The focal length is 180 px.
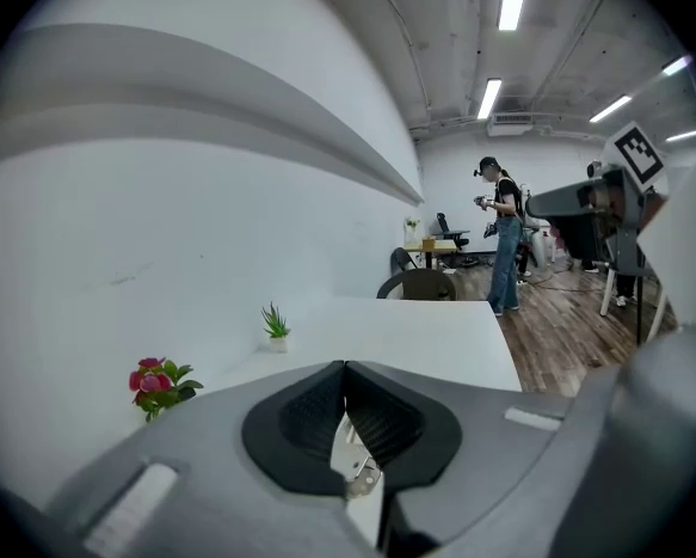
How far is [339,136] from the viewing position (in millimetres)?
708

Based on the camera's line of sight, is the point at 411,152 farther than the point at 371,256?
Yes

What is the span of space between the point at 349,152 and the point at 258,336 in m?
1.034

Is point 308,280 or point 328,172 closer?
point 308,280

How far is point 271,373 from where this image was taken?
14.63 inches

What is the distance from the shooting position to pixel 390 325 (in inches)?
19.91

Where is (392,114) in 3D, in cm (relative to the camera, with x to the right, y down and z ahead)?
(51.8, -189.8, 159.7)

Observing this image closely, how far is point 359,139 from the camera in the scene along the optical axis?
0.758 m

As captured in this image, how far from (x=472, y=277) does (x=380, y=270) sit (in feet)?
7.933

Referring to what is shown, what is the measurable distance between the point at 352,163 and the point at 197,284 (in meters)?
1.087

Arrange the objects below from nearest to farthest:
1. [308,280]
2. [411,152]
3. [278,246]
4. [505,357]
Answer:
[505,357], [278,246], [308,280], [411,152]

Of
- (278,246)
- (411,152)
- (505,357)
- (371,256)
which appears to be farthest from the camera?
(411,152)

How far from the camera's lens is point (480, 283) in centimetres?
256.9

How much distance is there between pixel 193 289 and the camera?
1.078 feet

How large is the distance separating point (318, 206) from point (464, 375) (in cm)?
74.9

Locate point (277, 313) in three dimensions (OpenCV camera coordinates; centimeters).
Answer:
(-22.4, 11.1, 54.5)

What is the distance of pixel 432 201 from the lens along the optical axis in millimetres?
4128

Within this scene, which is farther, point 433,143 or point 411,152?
point 433,143

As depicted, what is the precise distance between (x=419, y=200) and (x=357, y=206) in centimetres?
316.8

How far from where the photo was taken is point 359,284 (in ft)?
3.554

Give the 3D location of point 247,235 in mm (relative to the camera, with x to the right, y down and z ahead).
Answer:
(-277, -118, 450)

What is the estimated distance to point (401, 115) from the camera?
244.5 centimetres

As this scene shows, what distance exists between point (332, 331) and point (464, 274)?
3387 millimetres
